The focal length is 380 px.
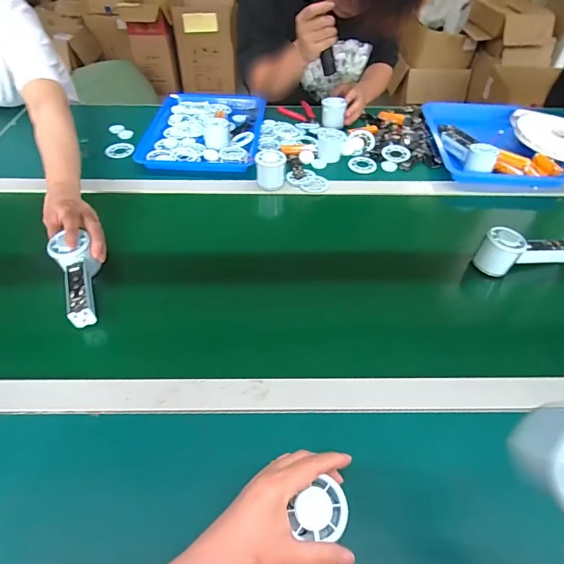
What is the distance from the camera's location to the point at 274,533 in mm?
291

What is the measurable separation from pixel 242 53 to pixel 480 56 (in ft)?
6.28

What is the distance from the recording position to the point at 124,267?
619 mm

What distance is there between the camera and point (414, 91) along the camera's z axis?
249.4 centimetres

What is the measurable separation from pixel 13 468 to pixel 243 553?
0.31 m

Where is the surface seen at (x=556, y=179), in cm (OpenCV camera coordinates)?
(56.7, -21.1, 77.5)

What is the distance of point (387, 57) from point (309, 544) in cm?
120.9

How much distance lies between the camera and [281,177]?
734 millimetres

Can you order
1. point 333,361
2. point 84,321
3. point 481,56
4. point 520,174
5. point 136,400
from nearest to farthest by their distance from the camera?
point 136,400
point 84,321
point 333,361
point 520,174
point 481,56

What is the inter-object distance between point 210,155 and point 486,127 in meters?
0.68

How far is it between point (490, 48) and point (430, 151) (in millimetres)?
1981

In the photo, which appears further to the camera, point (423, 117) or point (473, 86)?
point (473, 86)

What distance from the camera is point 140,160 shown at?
78.3 cm

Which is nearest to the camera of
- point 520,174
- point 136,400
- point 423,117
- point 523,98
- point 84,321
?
point 136,400

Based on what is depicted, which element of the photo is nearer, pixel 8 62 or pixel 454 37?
pixel 8 62

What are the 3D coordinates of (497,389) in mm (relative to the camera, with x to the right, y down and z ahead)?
(262, 131, 458)

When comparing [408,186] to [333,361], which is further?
[408,186]

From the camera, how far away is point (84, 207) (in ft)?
1.93

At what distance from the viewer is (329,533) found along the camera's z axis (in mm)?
314

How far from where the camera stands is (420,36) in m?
2.26

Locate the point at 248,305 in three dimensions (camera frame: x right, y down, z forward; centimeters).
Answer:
(-5.4, 3.8, 60.6)

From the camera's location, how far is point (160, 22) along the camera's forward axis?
2.37 meters

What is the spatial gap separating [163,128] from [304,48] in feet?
1.21
